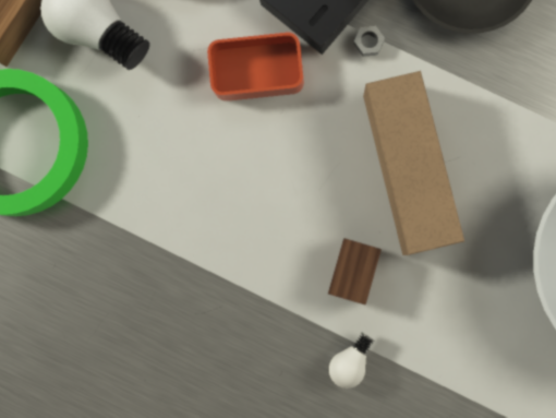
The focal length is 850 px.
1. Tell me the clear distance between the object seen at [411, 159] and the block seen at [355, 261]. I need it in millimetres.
15
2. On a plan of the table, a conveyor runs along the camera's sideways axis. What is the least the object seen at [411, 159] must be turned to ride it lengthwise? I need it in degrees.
77
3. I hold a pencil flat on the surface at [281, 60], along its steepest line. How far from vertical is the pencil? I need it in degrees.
90
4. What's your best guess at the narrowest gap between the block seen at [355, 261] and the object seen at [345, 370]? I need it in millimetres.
19
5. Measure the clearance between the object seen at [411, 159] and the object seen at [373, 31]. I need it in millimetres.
27
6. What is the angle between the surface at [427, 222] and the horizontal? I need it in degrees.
0
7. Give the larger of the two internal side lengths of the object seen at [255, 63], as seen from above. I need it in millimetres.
61
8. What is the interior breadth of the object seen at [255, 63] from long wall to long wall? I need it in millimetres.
36
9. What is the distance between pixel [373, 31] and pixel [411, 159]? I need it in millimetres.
107
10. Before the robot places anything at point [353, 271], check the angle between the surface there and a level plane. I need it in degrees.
0
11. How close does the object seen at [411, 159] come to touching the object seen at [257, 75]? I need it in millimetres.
44
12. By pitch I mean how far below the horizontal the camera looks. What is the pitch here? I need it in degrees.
85
